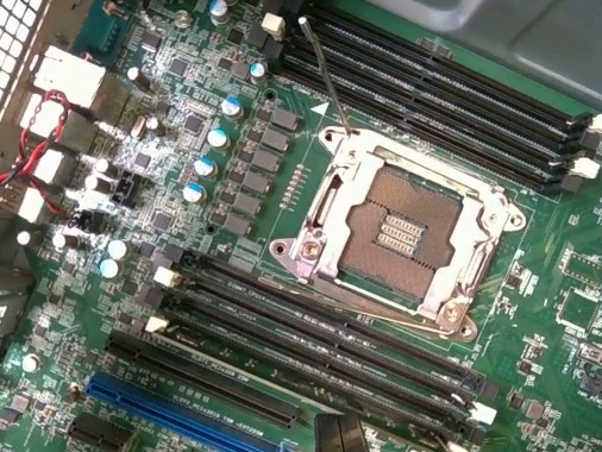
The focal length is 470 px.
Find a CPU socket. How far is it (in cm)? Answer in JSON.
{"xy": [400, 234], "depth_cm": 21.6}
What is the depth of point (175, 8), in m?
0.21
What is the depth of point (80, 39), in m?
0.20
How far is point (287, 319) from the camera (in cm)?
21.1
